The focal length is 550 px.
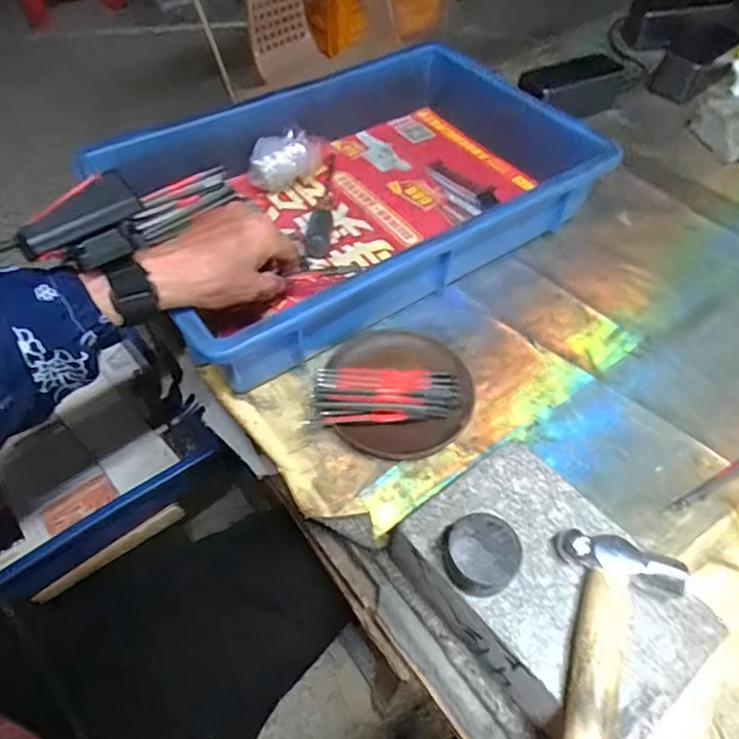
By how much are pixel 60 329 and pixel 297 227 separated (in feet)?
0.877

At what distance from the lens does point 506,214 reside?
45.4cm

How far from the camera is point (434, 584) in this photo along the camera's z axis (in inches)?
11.88

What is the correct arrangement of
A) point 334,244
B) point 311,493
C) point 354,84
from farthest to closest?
point 354,84, point 334,244, point 311,493

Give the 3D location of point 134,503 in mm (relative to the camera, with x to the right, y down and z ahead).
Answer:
(-237, 135, 550)

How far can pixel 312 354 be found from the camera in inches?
17.51

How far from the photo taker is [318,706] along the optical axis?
0.774 metres

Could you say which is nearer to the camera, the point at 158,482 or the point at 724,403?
the point at 724,403

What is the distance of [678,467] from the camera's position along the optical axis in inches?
15.57

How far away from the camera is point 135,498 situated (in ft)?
1.791

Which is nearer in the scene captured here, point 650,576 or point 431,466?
point 650,576

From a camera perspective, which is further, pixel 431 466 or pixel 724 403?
pixel 724 403

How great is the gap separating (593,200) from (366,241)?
24.8 cm

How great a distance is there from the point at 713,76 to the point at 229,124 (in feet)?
2.167

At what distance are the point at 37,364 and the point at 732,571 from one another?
0.446 metres

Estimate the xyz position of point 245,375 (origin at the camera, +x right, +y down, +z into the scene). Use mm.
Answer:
(-92, 5, 408)

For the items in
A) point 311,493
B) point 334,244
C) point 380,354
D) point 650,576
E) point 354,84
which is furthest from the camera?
point 354,84

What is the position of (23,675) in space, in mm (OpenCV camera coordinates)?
(-225, 199, 355)

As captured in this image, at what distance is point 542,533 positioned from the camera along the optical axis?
1.000ft

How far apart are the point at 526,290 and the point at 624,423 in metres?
0.153

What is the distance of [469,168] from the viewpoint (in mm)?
613

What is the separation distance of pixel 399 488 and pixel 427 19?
6.268 ft

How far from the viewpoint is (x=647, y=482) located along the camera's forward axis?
0.388 m
